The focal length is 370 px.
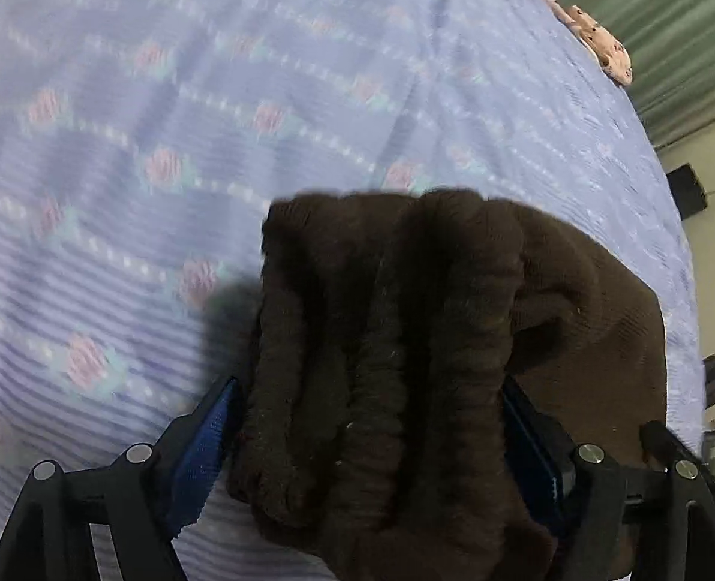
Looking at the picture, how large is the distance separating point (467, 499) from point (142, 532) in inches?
2.69

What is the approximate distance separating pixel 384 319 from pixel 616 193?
1.539ft

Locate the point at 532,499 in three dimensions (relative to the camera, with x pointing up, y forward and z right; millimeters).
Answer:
(-52, 73, 43)

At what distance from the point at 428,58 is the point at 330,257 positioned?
0.250 meters

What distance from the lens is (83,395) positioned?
0.388 ft

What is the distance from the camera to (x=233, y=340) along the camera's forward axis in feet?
0.504

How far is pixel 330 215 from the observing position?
10.6 centimetres

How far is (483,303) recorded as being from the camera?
0.267 feet

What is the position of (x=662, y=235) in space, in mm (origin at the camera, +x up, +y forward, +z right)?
(98, 502, 561)

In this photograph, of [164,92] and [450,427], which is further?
[164,92]

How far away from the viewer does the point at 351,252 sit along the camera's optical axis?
10.8cm

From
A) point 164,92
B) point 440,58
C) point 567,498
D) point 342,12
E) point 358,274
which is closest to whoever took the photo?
point 567,498

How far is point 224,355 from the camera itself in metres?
0.150

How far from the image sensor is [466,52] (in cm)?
29.6

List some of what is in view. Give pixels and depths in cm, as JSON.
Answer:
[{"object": "dark brown knit pants", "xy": [393, 366], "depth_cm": 9.4}]

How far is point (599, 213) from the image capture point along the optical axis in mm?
340

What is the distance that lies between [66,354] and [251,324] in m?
0.087

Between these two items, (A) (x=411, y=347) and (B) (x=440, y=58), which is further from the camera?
(B) (x=440, y=58)
